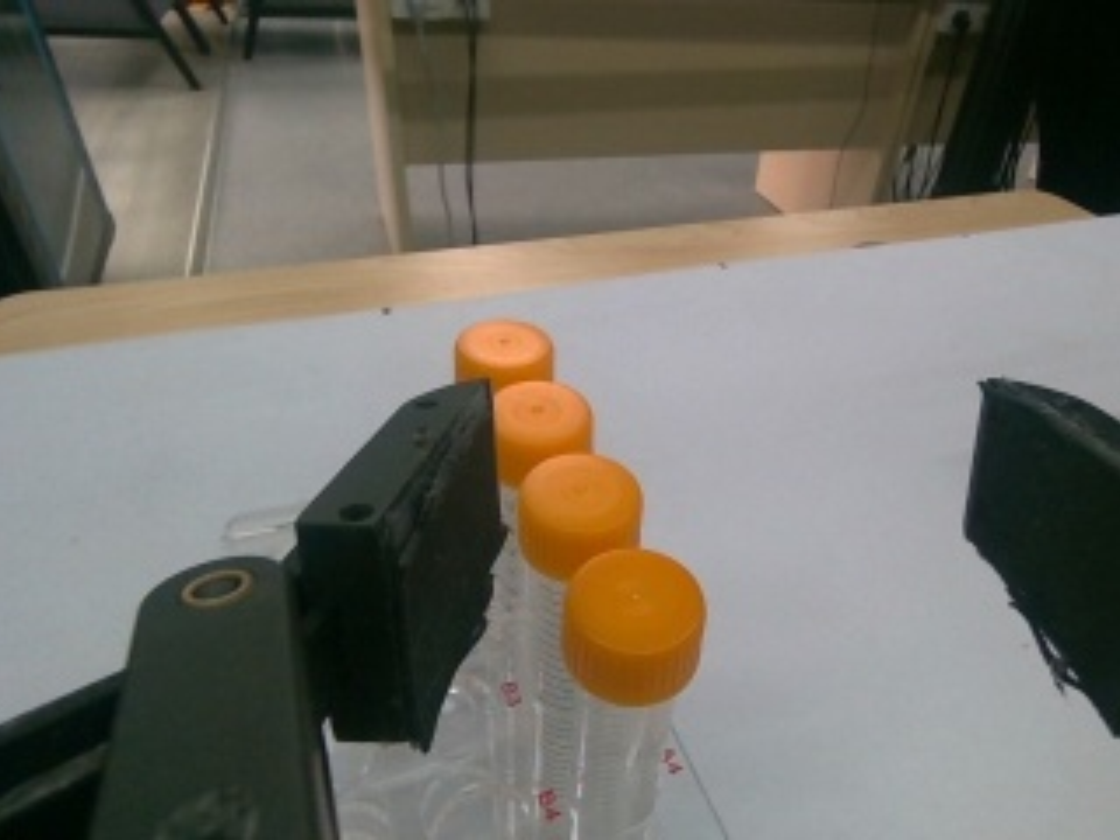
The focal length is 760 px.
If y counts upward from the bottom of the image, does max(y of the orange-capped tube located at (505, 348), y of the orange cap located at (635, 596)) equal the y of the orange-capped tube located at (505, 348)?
yes
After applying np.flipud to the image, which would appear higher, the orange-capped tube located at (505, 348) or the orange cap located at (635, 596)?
the orange cap
